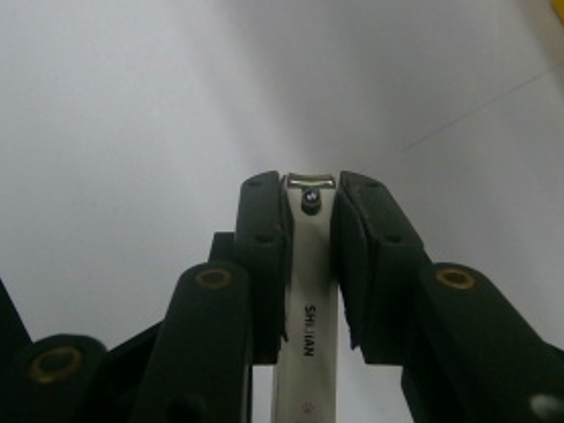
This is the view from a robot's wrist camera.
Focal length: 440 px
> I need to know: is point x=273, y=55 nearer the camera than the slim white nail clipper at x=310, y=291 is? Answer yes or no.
no
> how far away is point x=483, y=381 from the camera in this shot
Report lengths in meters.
Roughly 0.052 m from the viewpoint.
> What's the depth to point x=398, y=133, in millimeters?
It's about 220 mm away.
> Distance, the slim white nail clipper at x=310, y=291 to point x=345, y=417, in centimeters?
I get 15.6 cm.
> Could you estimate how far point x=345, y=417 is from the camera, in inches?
It's roughly 8.7 in from the lens.
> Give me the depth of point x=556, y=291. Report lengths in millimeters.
Looks like 218 mm.
